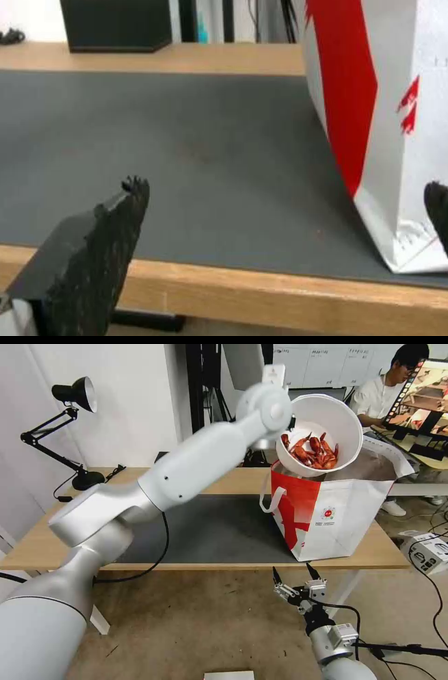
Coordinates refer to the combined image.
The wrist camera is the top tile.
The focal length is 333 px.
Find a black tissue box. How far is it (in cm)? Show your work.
Position in the image: (115, 19)
Edges: (63, 22), (170, 19)
Size in pixels = √((170 − 63)² + (22 − 19)²) = 107 px
True size ≈ 23.2 cm
Depth = focal length × true size ÷ size in pixels = 333 × 23.2 ÷ 107 = 72.2 cm
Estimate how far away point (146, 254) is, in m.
0.242
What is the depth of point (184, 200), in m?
0.292
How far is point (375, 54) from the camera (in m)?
0.192
